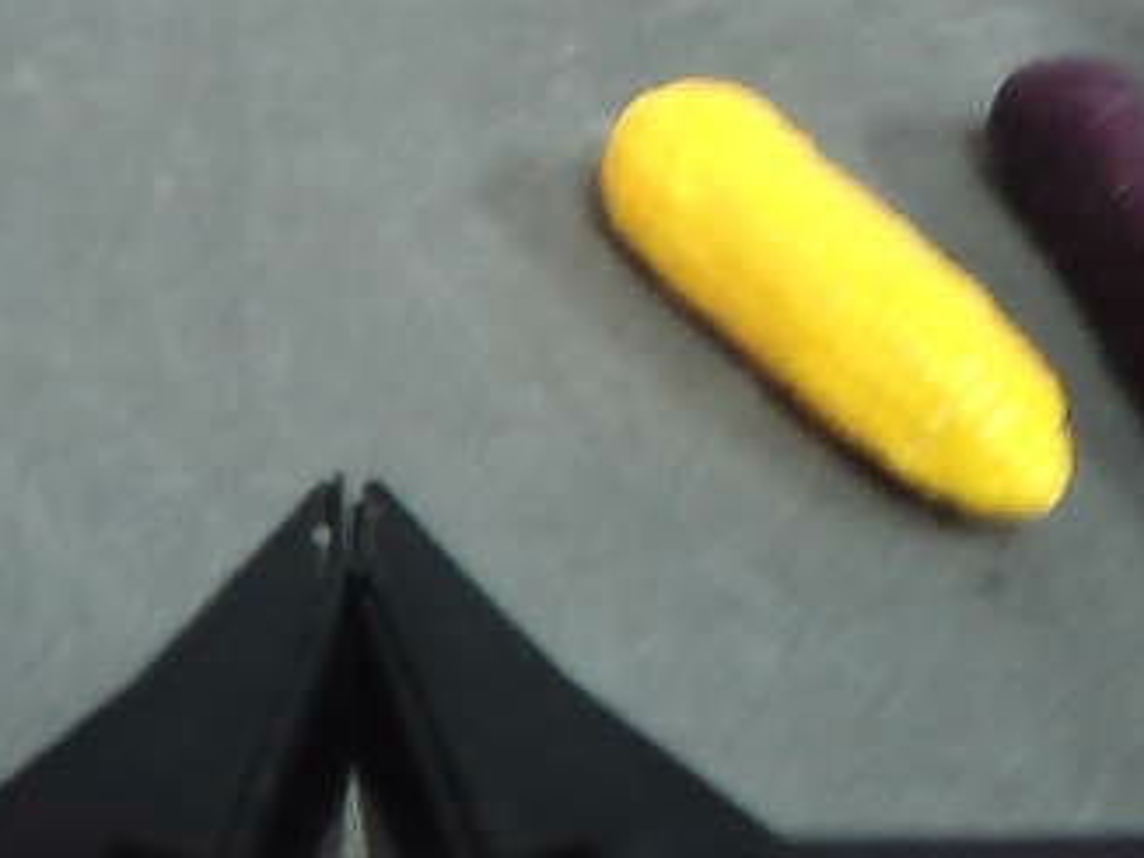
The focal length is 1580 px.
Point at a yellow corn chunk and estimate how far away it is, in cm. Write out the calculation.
Pixel: (760, 232)
Edges: (626, 111), (1061, 495)
Size in pixels = sqrt((1061 - 626)^2 + (495 - 111)^2) = 580 px
Real size: about 13.1 cm
Depth = focal length * real size / size in pixels = 1580 * 13.1 / 580 = 35.7 cm
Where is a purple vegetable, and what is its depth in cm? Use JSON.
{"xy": [1103, 169], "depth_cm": 38.9}
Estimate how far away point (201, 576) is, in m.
0.284
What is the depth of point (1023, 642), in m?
0.294
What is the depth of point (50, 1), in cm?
46.0
